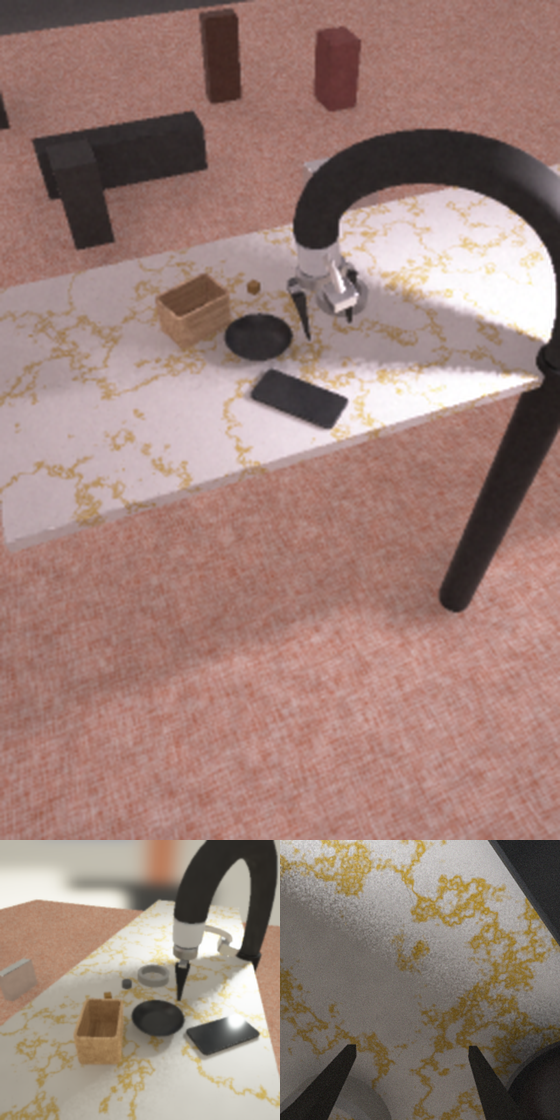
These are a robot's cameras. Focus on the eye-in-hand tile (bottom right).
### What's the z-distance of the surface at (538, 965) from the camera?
15.5 centimeters

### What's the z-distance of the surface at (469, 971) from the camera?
16.4 centimeters

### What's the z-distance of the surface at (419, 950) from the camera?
16.7 centimeters

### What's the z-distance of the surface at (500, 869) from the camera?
14.8 centimeters

